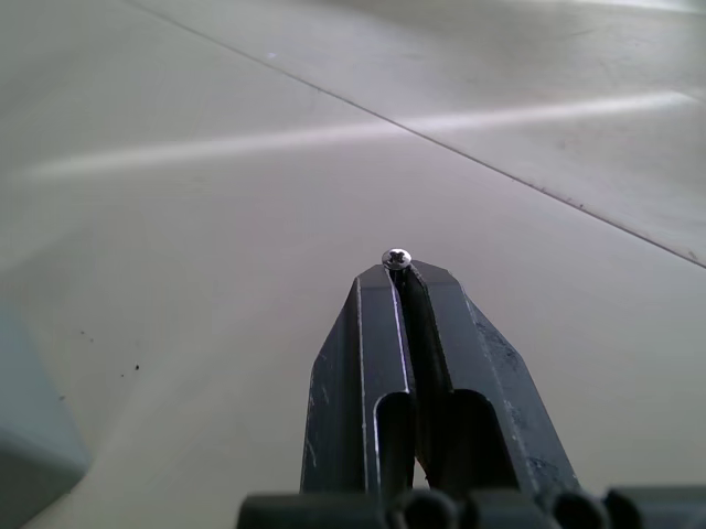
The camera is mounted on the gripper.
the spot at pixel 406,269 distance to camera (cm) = 9.0
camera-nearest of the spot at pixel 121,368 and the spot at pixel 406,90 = spot at pixel 121,368
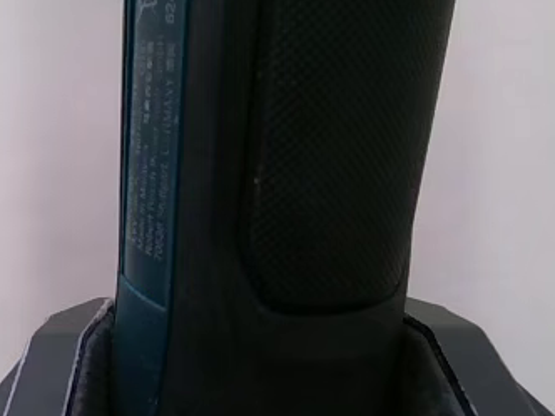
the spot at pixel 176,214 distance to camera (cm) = 6.6
